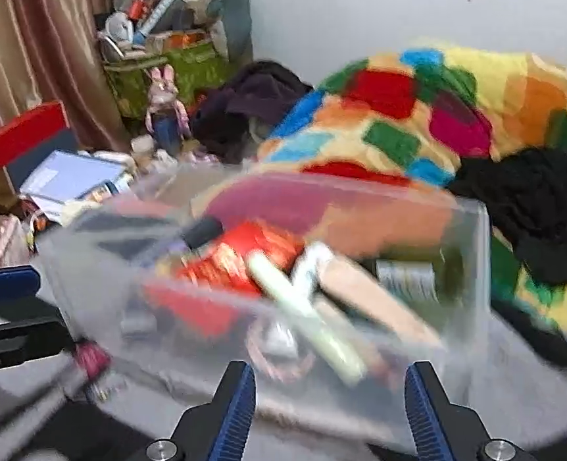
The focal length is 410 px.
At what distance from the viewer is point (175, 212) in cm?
35.2

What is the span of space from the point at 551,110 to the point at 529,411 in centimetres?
72.0

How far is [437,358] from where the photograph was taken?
13.9 cm

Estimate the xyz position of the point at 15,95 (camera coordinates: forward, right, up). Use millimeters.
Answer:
(1474, -1218, 633)

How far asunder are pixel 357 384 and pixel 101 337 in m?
0.17

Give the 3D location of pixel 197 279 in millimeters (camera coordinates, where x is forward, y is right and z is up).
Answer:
(264, -57, -32)

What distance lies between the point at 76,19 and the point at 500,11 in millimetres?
1867

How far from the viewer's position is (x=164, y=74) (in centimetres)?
121.7

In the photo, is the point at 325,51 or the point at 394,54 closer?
the point at 394,54

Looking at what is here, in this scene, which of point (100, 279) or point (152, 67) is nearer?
point (100, 279)

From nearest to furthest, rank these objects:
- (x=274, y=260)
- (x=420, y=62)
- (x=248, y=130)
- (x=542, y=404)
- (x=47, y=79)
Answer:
(x=542, y=404), (x=274, y=260), (x=420, y=62), (x=248, y=130), (x=47, y=79)

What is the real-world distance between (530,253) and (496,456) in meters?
0.53

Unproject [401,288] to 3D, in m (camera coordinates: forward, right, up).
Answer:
(0.256, 0.077, -0.037)

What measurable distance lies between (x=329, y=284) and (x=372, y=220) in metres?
0.06

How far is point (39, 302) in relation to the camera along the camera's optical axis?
306 millimetres

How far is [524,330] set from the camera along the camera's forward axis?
0.763 feet

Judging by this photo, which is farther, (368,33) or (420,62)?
(368,33)

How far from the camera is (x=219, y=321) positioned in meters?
0.18

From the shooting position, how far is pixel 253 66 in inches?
44.46

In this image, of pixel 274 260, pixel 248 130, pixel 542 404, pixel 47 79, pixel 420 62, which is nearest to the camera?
pixel 542 404

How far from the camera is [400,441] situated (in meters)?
0.17

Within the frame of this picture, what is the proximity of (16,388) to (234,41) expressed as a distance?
1814mm

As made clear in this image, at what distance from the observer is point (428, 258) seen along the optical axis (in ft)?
0.82
